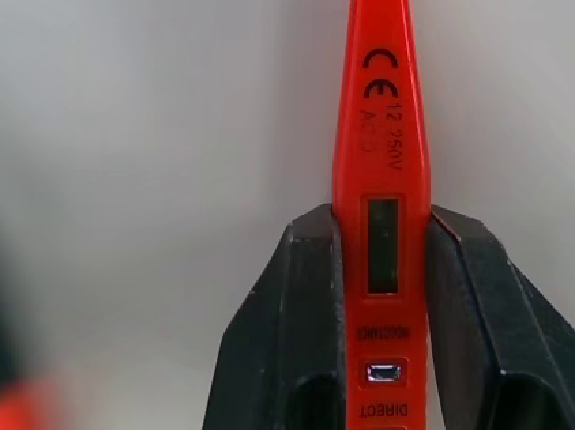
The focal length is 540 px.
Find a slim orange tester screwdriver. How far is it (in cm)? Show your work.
Position in the image: (382, 263)
Edge pixels: (334, 168), (428, 168)
Apparent span = 428 - 334 = 94 px
Physical span: about 1.5 cm
Depth = focal length * physical span / apparent span = 540 * 1.5 / 94 = 8.6 cm
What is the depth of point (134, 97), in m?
0.094
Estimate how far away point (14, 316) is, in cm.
10.1
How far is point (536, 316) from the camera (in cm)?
6.8
